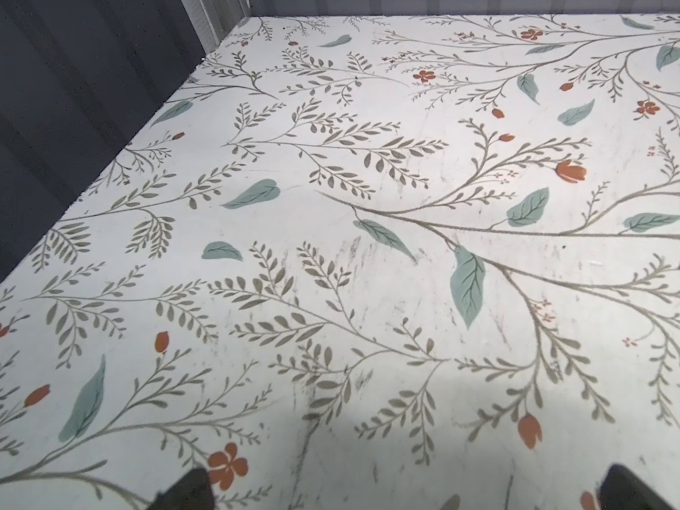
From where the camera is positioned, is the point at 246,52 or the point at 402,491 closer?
the point at 402,491

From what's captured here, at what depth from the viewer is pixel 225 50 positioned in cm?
35.3

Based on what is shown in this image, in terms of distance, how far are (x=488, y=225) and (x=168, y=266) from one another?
16.0 cm

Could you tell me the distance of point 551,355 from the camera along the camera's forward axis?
139 millimetres

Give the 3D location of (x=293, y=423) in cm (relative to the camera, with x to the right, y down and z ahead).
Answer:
(-1.6, 5.9, 15.0)

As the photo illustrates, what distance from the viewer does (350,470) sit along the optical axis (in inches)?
5.29

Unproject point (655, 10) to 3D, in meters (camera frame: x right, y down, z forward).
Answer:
(0.273, -0.199, 0.303)

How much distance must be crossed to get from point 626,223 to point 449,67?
16.4cm

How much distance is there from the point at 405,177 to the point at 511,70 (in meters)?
0.121

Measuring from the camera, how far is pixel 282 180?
0.236 m

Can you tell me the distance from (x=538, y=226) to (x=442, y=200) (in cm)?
5.0

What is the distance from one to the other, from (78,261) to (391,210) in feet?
0.539

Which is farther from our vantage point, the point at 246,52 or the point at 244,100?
the point at 246,52

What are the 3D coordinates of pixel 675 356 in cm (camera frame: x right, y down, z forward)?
(12.5, 3.5, 12.7)

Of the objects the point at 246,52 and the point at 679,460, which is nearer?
the point at 679,460

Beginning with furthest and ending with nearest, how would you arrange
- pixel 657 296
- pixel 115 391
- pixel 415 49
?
pixel 415 49 → pixel 115 391 → pixel 657 296

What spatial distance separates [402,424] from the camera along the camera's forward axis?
139mm

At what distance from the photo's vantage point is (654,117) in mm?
201

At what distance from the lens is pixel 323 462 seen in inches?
5.45

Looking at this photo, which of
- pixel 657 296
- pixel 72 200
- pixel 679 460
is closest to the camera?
pixel 679 460

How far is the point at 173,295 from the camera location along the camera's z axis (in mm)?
201

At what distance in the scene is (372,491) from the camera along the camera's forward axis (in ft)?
0.423

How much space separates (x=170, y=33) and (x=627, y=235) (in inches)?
15.97
